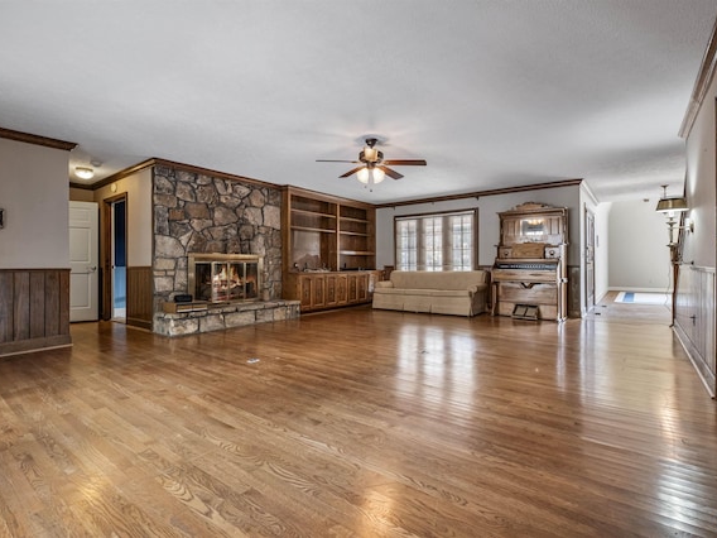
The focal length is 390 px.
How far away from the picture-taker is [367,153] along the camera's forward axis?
4.81 metres

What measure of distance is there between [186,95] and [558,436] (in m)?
3.97

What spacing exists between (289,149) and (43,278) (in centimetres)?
343

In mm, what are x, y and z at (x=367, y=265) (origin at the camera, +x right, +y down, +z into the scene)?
(259, -82, 10208)

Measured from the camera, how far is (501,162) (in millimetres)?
5878

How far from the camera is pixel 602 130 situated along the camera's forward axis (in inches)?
174

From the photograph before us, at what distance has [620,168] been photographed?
620cm

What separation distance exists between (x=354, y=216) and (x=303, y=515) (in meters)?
8.65

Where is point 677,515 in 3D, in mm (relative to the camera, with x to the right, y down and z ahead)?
(1239, 959, 1484)

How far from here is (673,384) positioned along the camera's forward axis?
311 cm

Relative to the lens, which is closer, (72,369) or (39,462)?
(39,462)

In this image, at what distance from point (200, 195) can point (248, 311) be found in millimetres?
2053

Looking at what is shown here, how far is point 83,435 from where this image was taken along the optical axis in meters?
2.32

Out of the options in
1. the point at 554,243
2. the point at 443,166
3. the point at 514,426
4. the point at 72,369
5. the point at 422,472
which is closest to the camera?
the point at 422,472

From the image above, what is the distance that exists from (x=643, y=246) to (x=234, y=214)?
12.5m

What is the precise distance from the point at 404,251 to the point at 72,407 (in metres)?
7.69

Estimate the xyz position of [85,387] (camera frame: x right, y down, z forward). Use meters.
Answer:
(-2.25, 0.97, 3.25)

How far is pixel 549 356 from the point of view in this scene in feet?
13.5

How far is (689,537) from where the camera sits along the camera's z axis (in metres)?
1.37

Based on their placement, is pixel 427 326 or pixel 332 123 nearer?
pixel 332 123

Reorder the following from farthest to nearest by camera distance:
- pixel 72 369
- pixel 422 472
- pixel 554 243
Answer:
1. pixel 554 243
2. pixel 72 369
3. pixel 422 472

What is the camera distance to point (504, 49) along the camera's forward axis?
2.78 metres

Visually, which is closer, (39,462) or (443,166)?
(39,462)
